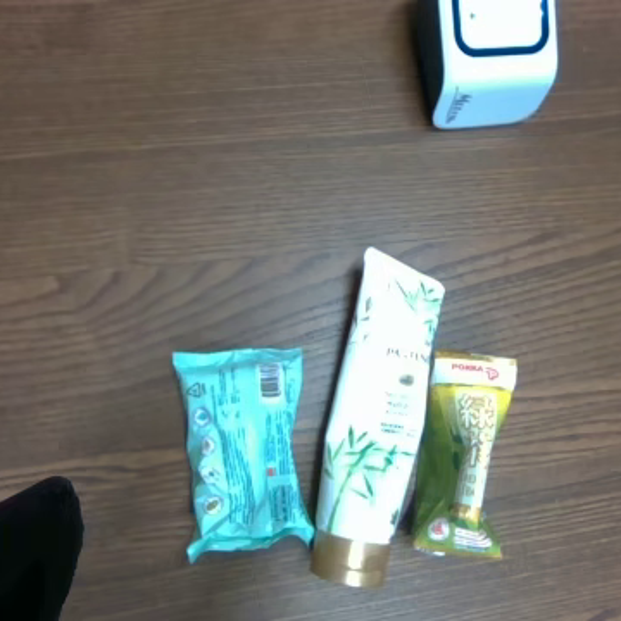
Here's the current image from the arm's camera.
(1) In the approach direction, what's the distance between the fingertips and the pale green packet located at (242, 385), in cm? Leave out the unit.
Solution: 23.6
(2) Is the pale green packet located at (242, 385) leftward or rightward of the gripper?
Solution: left
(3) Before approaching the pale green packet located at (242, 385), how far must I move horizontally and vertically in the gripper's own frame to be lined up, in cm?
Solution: left by 7.9, down by 13.1
